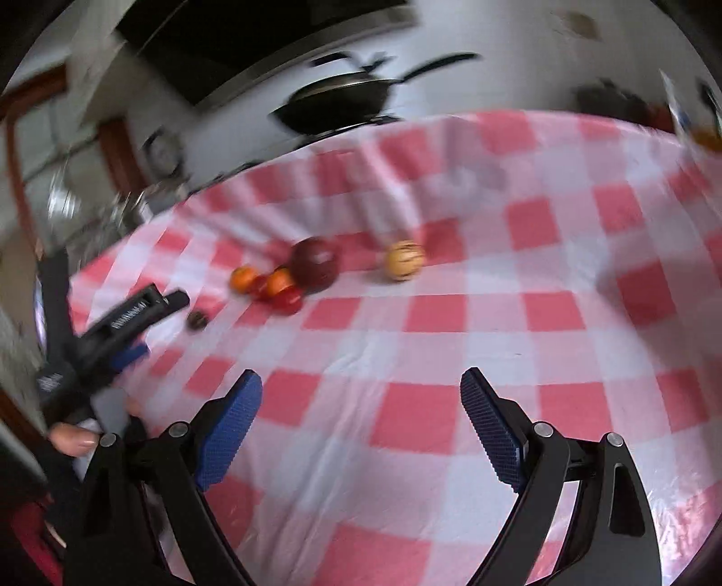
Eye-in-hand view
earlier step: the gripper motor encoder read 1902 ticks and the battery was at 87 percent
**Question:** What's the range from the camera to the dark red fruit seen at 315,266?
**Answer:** 12.5 inches

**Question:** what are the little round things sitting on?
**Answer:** they're on a table covered with a red and white checkered cloth.

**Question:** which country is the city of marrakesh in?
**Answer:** morocco

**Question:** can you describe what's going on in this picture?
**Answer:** a gripper with two dark fingers and blue pads is held over a table with a checkered cloth. a few small round fruit-like items sit toward the far side, and someone's hand is near another black device on the left. there's a dark pan behind the table.

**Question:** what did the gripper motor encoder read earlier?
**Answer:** 1902 ticks

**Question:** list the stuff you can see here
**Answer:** round fruit-like items, checkered cloth, dark pan, gripper fingers, a hand

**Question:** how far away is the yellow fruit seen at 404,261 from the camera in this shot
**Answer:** 11.6 inches

